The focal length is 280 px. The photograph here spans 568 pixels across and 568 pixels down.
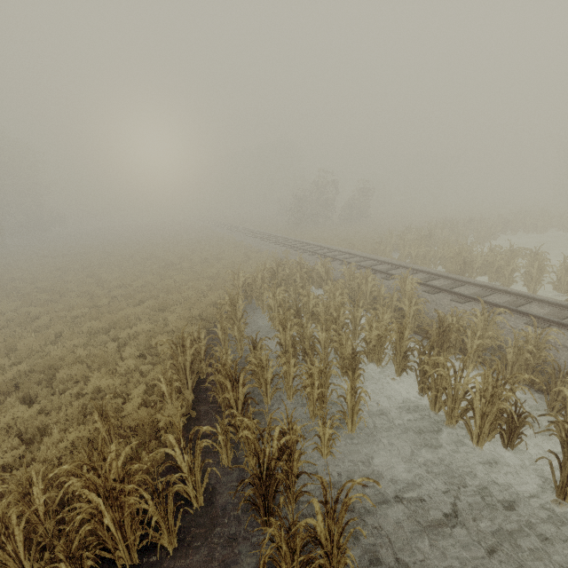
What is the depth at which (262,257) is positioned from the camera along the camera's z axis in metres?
22.6

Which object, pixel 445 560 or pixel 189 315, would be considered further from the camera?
pixel 189 315

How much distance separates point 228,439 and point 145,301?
11212mm

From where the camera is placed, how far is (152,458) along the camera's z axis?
5.60m

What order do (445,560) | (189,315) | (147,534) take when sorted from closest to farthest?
(445,560) → (147,534) → (189,315)

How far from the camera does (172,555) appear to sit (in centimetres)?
428

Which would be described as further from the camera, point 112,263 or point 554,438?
point 112,263

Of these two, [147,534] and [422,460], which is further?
[422,460]

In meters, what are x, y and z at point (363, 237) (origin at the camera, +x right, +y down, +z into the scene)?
(7.65, -4.49, 27.36)

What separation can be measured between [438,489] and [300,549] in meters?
2.83

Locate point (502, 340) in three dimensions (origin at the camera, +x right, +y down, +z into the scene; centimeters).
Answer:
(613, 158, 796)

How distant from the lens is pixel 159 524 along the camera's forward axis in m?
4.13

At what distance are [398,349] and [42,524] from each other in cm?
768

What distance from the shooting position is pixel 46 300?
15.7 m

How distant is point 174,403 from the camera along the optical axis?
22.1 feet

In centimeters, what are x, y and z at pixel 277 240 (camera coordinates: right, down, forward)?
(-65, -432, 2794)

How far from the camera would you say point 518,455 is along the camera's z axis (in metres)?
5.57

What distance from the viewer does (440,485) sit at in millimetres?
5094

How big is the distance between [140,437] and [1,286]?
22003mm

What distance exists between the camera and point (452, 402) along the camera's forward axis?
6.03m

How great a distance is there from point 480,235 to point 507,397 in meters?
20.2

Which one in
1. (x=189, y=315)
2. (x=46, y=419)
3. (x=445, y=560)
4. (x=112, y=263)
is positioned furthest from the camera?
(x=112, y=263)
